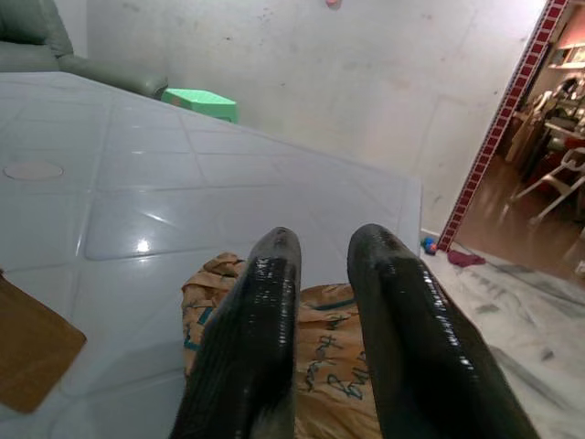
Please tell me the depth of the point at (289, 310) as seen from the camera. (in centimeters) 6.5
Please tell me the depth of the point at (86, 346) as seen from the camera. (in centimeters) 19.2
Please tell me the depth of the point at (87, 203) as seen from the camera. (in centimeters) 32.0
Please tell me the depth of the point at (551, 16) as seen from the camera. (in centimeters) 151.1
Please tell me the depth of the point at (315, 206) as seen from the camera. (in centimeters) 42.3
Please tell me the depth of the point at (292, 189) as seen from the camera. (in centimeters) 45.3
